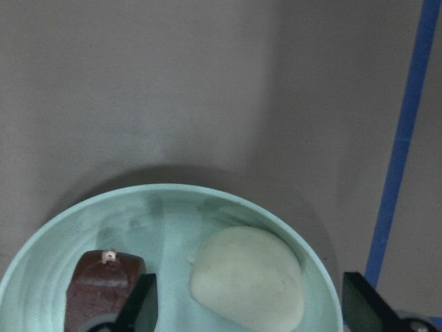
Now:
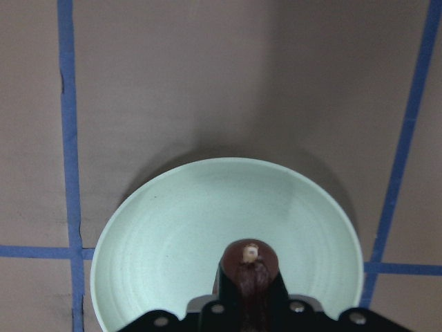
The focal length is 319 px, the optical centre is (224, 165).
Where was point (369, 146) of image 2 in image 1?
[353, 171]
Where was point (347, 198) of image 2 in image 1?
[326, 235]
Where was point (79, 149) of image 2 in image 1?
out of view
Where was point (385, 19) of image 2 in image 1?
[372, 12]
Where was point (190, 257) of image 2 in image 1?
hidden
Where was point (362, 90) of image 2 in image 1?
[344, 101]
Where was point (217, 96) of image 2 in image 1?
[160, 104]
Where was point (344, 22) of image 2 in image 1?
[320, 14]
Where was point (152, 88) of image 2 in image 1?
[77, 92]
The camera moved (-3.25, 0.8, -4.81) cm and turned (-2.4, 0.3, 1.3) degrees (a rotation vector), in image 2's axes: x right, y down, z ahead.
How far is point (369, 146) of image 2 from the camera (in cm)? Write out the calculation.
Same point in image 1: (353, 171)
Lens distortion: small
Corrected for the turn = (353, 171) rotated by (2.4, -0.3, -1.3) degrees = (351, 155)
Parallax in x = 351 − 369 = -18 px
Pixels from centre = 351 − 224 = 127 px
Depth = (focal length × move right − pixels from centre × move ahead) / parallax = (319 × (-3.25) − 127 × (-4.81)) / (-18) = (-1036.75 − (-610.87)) / (-18) = -425.88 / (-18) = 23.7 cm
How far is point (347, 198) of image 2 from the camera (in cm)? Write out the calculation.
Same point in image 1: (326, 235)
Lens distortion: small
Corrected for the turn = (326, 235) rotated by (2.4, -0.3, -1.3) degrees = (325, 219)
Parallax in x = 325 − 347 = -22 px
Pixels from centre = 325 − 224 = 101 px
Depth = (focal length × move right − pixels from centre × move ahead) / parallax = (319 × (-3.25) − 101 × (-4.81)) / (-22) = (-1036.75 − (-485.81)) / (-22) = -550.94 / (-22) = 25.0 cm
